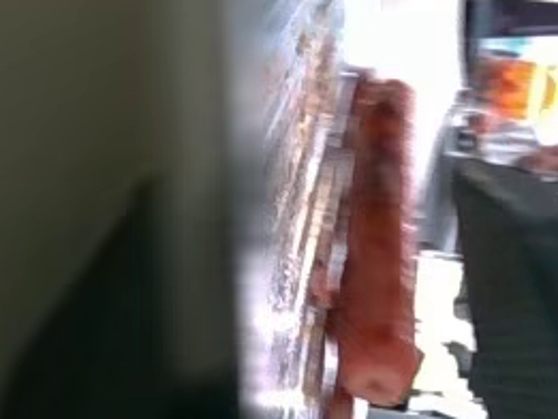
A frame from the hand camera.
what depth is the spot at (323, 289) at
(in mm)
around 151mm

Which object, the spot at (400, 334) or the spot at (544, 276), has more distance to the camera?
the spot at (400, 334)

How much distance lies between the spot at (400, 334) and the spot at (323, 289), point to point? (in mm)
around 15mm

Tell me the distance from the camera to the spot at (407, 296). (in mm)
around 154mm

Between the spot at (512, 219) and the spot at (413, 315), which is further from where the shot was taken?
the spot at (413, 315)

